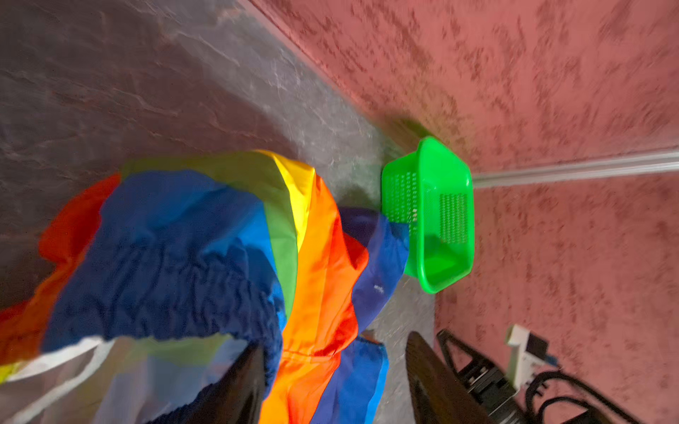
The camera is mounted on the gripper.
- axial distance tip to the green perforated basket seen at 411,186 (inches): 13
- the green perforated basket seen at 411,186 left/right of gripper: right
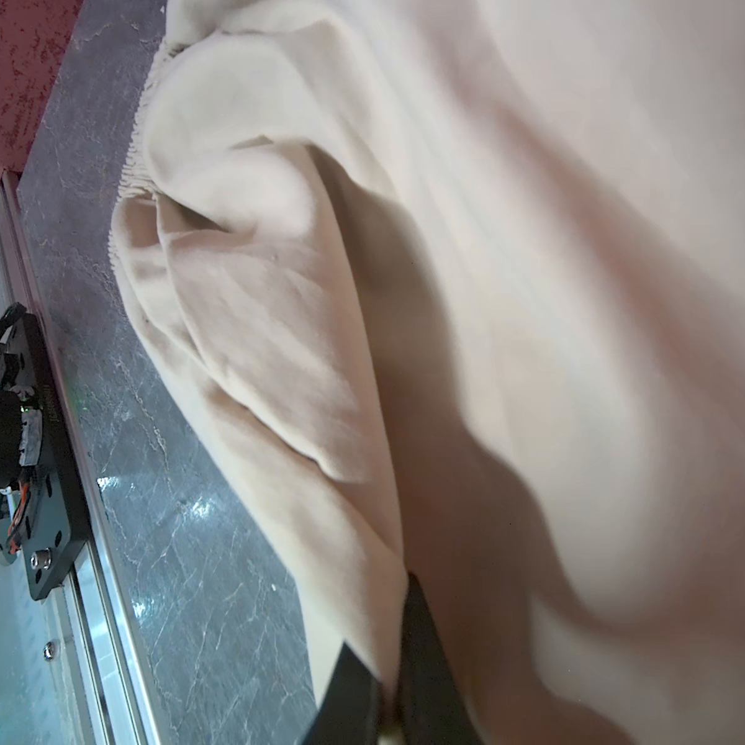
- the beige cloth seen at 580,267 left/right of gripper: right
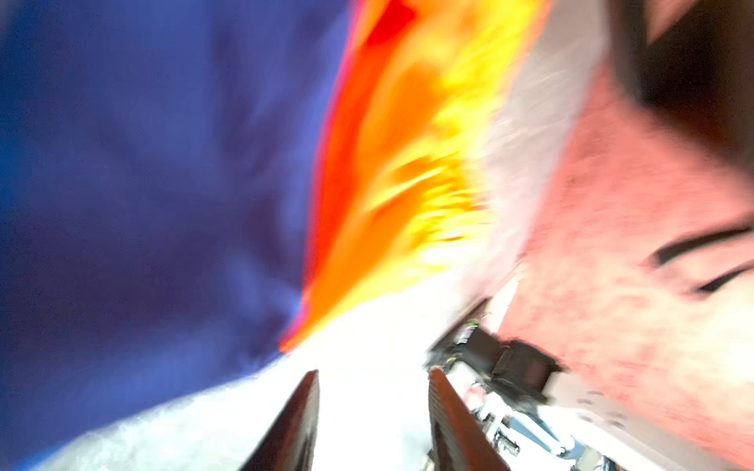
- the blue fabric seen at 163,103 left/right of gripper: left
